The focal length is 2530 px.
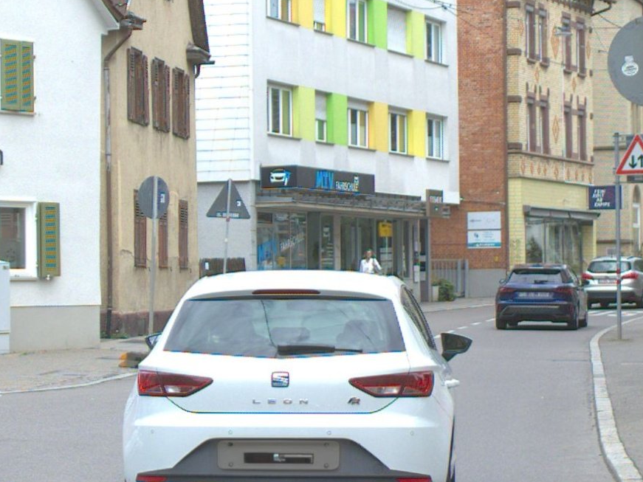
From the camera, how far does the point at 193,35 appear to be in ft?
170

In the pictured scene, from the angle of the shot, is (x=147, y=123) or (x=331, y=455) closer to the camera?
(x=331, y=455)

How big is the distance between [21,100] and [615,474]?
22.1 m

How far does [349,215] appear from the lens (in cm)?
7084

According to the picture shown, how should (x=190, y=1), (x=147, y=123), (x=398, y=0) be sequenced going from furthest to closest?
(x=398, y=0), (x=190, y=1), (x=147, y=123)

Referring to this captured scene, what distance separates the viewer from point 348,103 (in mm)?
70153

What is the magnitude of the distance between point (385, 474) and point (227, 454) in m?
0.78

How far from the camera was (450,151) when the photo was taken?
261 ft

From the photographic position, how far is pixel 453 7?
79340 millimetres

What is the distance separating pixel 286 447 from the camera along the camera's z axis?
1235 cm

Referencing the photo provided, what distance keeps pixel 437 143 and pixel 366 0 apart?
7670 mm

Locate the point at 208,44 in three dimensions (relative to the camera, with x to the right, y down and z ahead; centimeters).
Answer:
(-238, -412, 5341)

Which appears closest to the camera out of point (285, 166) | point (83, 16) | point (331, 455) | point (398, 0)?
point (331, 455)

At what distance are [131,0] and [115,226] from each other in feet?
11.9

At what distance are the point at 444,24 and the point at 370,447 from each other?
66.3m

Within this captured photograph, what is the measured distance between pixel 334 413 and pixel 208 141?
135ft

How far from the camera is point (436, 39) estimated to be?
7756cm

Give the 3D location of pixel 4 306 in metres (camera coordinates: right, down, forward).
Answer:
(-4.77, 0.98, 37.92)

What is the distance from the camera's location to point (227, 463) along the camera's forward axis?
12.4m

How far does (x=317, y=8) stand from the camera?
67672mm

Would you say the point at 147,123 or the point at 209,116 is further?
the point at 209,116

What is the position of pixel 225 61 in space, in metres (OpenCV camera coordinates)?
(-2.06, -3.83, 54.51)

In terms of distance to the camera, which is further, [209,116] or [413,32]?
[413,32]
